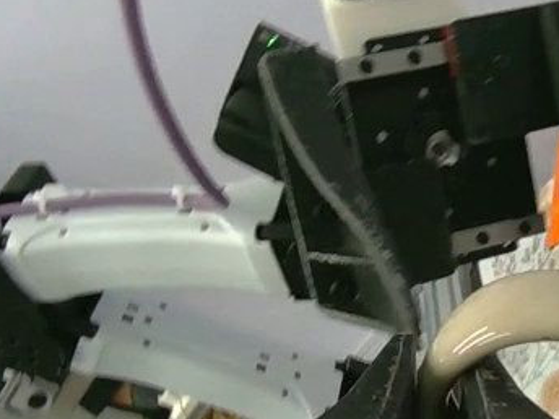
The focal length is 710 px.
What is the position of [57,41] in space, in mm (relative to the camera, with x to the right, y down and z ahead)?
(-217, -169, 794)

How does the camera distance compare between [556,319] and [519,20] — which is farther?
[519,20]

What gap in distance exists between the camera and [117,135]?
84.0 cm

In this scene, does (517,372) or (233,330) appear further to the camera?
(517,372)

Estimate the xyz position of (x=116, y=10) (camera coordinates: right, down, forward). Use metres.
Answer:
(-0.156, -0.197, 0.768)

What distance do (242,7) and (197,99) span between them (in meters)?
0.117

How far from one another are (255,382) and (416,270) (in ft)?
0.977

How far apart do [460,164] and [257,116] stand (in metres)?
0.108

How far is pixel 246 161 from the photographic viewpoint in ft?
1.270

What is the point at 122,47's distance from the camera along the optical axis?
2.579 feet

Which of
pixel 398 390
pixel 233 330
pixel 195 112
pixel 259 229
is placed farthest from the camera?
pixel 195 112

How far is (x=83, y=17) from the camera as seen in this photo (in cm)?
77.7

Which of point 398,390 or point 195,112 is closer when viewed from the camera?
point 398,390

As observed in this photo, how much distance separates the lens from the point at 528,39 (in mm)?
275

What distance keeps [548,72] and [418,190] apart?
7.2 centimetres

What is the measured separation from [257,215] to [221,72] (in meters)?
0.404

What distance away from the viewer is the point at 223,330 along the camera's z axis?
56.6 centimetres

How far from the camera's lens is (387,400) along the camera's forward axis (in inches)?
3.93

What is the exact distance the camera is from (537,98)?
277 mm

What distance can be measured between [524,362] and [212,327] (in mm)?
276

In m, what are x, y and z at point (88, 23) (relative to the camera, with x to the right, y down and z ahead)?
(-0.184, -0.185, 0.780)

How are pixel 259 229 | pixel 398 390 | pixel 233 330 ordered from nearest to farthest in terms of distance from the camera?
pixel 398 390 → pixel 259 229 → pixel 233 330

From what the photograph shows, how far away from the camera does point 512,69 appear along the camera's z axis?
0.276m
